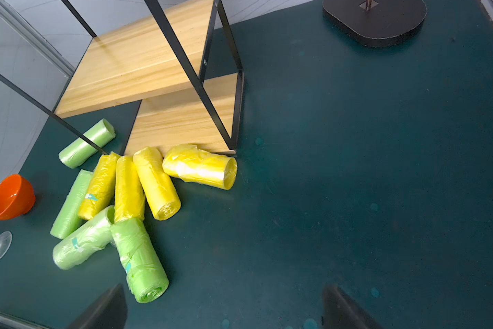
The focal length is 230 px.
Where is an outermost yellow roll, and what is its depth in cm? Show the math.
Location: (195, 165)
Endpoints: (165, 155), (235, 178)
Size in pixels = √((235 - 165)² + (178 - 155)²) = 74 px
Actual size ≈ 13.8 cm
Distance = focal length · actual size / size in pixels = 230 · 13.8 / 74 = 42.9 cm
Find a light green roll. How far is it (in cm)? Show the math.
Location: (147, 275)
Endpoints: (121, 220), (155, 298)
Size in pixels = √((155 - 121)² + (298 - 220)²) = 85 px
Actual size ≈ 13.1 cm
Distance = focal length · actual size / size in pixels = 230 · 13.1 / 85 = 35.4 cm
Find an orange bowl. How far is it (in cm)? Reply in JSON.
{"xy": [11, 201], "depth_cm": 60.5}
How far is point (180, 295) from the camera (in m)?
0.362
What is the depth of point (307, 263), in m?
0.318
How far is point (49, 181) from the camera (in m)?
0.620
